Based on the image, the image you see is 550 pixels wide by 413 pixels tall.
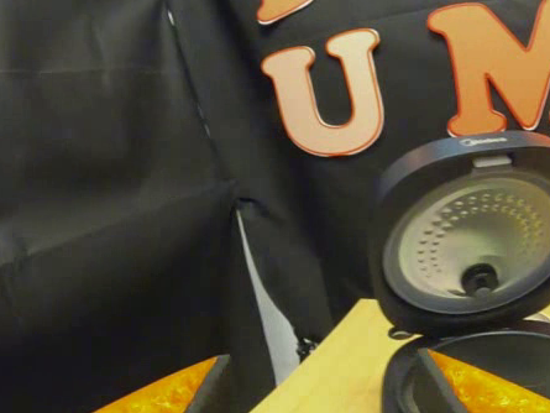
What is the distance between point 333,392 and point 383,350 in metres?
0.156

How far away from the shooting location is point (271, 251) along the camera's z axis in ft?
3.984

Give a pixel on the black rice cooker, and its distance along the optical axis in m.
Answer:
(493, 361), 0.369 m

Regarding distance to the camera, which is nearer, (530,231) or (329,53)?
(530,231)

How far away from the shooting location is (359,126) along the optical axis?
86.6cm

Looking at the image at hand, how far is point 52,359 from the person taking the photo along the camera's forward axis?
1.960 ft

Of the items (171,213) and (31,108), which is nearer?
(31,108)

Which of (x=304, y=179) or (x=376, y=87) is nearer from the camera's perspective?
(x=376, y=87)

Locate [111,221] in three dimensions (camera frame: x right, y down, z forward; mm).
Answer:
(-340, 38, 773)

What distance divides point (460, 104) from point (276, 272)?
2.629ft

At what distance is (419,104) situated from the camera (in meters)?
0.758

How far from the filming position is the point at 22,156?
24.06 inches

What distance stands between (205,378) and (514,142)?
0.289 meters

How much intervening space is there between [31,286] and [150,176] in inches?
16.45

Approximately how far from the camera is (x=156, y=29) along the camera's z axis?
39.34 inches

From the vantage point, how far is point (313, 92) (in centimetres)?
91.0

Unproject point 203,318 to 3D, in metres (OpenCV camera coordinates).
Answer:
(-0.195, 0.340, 1.010)

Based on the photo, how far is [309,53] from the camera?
0.879 meters
